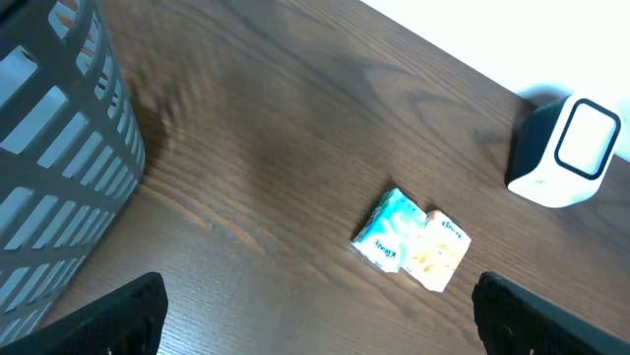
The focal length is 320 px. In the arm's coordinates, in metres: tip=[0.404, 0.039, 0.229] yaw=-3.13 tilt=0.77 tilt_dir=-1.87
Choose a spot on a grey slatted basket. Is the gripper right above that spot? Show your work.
Grey slatted basket: at (71, 146)
Where the gripper would land: (246, 272)
Gap right in the image ~ -0.117 m
Gap up in the image ~ 0.072 m
Image right, in the arm's axes = (cos(yaw), sin(yaw)) = (cos(-3.13), sin(-3.13)) = (-1.000, -0.012)
Image up, in the arm's axes = (-sin(yaw), cos(yaw)) = (0.012, -1.000)
Move = gap right * image right + gap up * image up = -0.117 * (-1.000, -0.012) + 0.072 * (0.012, -1.000) = (0.118, -0.071) m
Goal = tip + move = (0.404, 0.039) + (0.118, -0.071) = (0.522, -0.032) m
Length of the move = sqrt(0.118**2 + (-0.071)**2) = 0.138 m
Lined up (within 0.02 m)? 0.138 >= 0.02, so no
